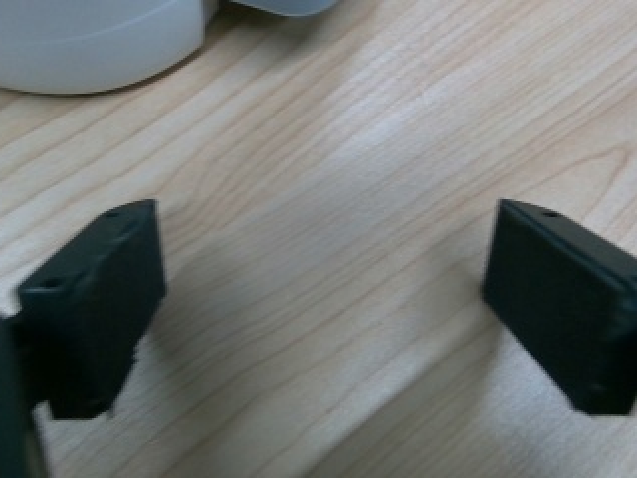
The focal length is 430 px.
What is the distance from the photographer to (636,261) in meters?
0.068

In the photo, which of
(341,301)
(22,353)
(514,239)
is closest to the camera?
(22,353)

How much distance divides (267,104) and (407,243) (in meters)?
0.057

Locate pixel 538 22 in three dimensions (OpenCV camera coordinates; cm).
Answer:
(7.2, -7.1, 14.5)

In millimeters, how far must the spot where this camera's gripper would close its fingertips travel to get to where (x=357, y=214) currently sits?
12

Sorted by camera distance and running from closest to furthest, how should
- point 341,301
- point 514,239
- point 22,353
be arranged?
point 22,353
point 514,239
point 341,301

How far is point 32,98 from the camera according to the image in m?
0.123

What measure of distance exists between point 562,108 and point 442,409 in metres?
0.095

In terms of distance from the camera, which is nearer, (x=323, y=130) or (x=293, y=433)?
(x=293, y=433)

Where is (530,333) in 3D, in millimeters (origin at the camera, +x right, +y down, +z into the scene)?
(38, 17, 80)

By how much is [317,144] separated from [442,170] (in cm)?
3.5

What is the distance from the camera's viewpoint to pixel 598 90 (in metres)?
0.134

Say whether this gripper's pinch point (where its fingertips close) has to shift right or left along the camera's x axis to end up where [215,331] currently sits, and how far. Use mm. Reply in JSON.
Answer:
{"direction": "left", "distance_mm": 23}

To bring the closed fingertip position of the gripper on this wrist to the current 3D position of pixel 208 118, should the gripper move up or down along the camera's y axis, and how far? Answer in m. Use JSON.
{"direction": "up", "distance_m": 0.030}

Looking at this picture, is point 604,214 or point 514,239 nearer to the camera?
point 514,239

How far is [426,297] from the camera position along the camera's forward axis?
0.345ft

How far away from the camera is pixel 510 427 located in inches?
3.71

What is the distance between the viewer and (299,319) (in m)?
0.101

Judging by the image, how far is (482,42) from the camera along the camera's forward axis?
140 mm

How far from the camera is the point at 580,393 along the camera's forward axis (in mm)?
69

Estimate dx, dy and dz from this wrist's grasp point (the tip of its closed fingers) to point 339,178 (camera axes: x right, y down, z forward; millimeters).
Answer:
(6, -12, 9)

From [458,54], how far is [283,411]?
0.383 feet

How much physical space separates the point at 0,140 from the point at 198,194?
0.060 m

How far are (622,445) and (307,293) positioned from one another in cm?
7.4

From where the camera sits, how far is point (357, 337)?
100 millimetres

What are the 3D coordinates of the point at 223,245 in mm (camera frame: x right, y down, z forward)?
(-24, 2, 107)

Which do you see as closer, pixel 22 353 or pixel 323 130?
pixel 22 353
